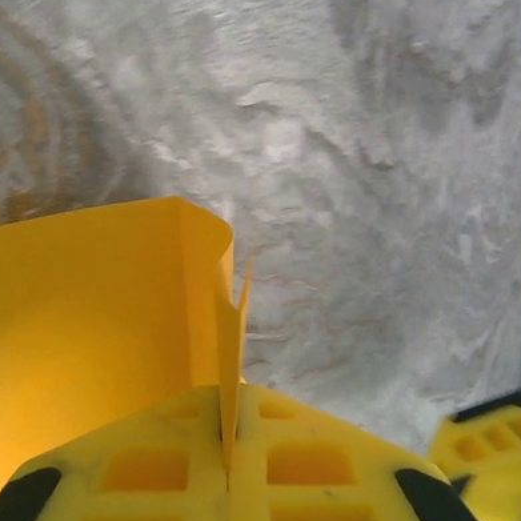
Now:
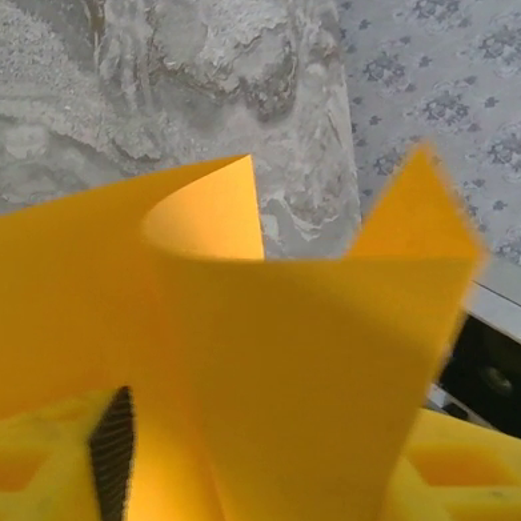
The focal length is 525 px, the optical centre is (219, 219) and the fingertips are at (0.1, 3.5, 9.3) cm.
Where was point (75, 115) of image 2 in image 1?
[330, 106]
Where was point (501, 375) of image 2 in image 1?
out of view
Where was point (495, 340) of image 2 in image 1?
out of view
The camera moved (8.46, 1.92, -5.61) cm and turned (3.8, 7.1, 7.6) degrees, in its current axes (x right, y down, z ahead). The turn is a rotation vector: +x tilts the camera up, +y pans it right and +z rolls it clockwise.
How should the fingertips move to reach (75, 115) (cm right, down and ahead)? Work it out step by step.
In image 1: (330, 106)
Lens distortion: small
Without the rotation = (330, 106) rotated by (-3.8, -7.1, -7.6) degrees = (250, 134)
Disparity in x = 250 - 75 = 175 px
Pixels from centre = 250 - 219 = 31 px
Depth = (focal length * move right - pixels from centre * move ahead) / disparity = (525 * 8.46 - 31 * (-5.61)) / 175 = (4441.5 - (-173.91)) / 175 = 4615.41 / 175 = 26.4 cm
Right of the camera = (x - centre x) * depth / focal length = (75 - 219) * 26.4 / 525 = -7.2 cm
Down from the camera = (y - centre y) * depth / focal length = (115 - 219) * 26.4 / 525 = -5.2 cm
From the fingertips = (right, down, depth) - fingertips = (-7.2, -5.2, 26.4) - (0.1, 3.5, 9.3) = (-7.3, -8.7, 17.1) cm
If I closed now, would that point be between the fingertips? no
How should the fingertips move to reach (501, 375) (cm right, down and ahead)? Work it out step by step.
In image 1: out of view, so can't triangulate
Depth by eye: about 13.2 cm
Right of the camera = (x - centre x) * depth / focal length = (501 - 219) * 13.2 / 525 = 7.1 cm
Down from the camera = (y - centre y) * depth / focal length = (375 - 219) * 13.2 / 525 = 3.9 cm
From the fingertips = (right, down, depth) - fingertips = (7.1, 3.9, 13.2) - (0.1, 3.5, 9.3) = (7.0, 0.4, 3.9) cm
If I closed now, would that point be between the fingertips? no
